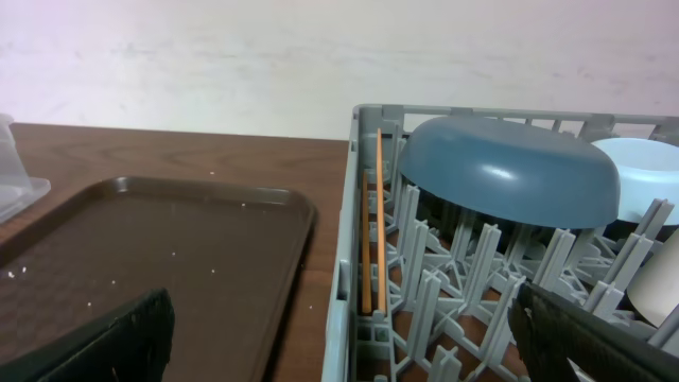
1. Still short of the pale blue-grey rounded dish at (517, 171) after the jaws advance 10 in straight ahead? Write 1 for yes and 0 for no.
0
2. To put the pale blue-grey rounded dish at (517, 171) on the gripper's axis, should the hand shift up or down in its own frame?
Down.
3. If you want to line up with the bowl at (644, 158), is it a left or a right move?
Right.
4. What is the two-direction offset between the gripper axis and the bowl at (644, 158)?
0.302 m right and 0.041 m down.
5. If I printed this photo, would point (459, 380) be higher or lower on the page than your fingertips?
Lower.
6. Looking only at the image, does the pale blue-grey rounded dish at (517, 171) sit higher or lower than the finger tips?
Higher.
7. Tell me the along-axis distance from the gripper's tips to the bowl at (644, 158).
Approximately 0.249 m.
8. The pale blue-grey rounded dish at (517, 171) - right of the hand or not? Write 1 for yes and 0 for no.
1
